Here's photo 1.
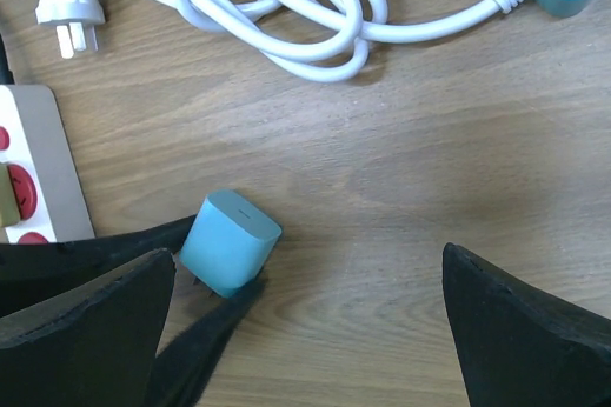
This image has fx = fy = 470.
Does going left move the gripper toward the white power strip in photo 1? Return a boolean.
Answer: true
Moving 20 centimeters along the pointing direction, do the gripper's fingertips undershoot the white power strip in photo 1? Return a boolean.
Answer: false
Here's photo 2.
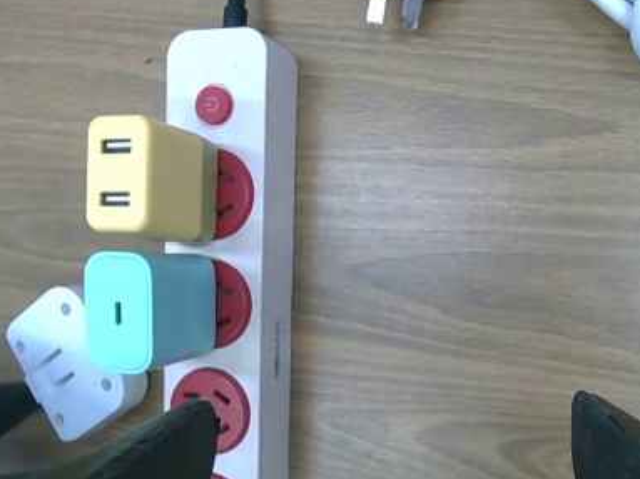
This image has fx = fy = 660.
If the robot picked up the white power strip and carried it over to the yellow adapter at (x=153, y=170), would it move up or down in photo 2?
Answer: down
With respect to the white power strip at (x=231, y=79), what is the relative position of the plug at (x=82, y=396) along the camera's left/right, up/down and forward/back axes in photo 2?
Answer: left 8.0 centimeters / down 13.1 centimeters / forward 4.1 centimeters
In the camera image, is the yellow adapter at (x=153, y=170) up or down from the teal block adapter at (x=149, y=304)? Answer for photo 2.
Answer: up
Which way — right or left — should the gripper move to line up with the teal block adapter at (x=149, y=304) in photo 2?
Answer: left
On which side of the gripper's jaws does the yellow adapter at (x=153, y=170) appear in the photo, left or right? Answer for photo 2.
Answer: left
